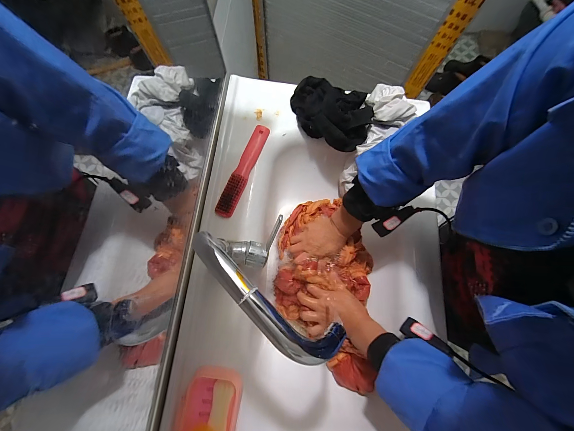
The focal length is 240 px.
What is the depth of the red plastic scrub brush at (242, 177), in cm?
49.9
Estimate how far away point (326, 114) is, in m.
0.496
